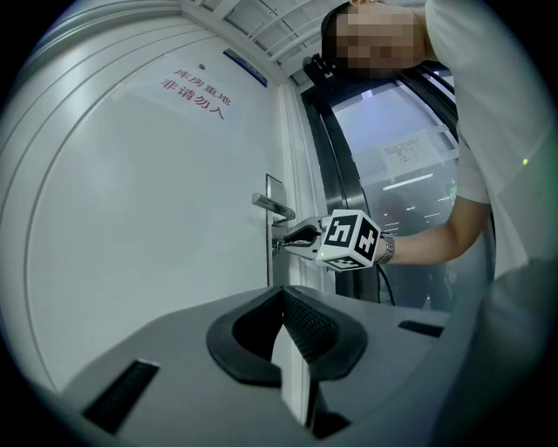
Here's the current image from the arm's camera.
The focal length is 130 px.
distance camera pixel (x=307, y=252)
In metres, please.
roughly 0.256 metres
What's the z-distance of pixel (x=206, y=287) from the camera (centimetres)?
roughly 18.6 centimetres
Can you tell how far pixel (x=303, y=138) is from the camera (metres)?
roughly 0.539 metres
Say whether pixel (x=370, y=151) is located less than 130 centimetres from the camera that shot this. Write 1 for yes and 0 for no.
1
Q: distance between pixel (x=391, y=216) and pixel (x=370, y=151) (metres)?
roughly 0.403 metres
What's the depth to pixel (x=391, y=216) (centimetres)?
roughly 53.5 centimetres
